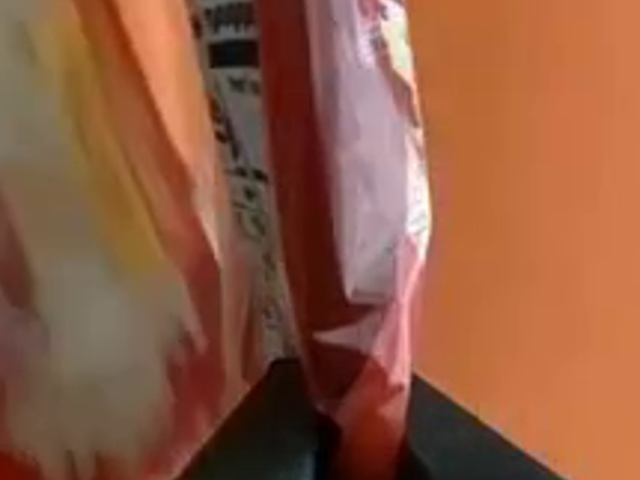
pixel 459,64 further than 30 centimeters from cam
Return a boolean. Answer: False
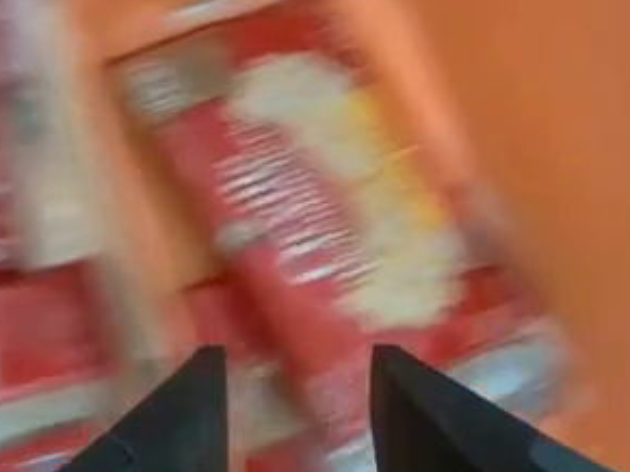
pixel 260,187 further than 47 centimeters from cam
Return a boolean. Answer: False
